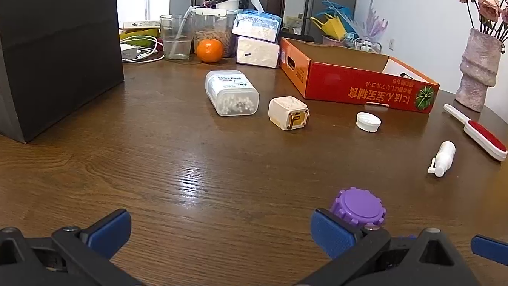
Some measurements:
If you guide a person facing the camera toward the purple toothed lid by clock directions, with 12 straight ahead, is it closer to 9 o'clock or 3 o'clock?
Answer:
9 o'clock
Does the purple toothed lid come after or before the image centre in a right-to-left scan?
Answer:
Before
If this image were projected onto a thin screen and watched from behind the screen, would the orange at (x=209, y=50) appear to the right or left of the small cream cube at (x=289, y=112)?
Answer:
Right
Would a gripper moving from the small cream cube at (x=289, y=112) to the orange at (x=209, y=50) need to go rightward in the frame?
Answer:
No
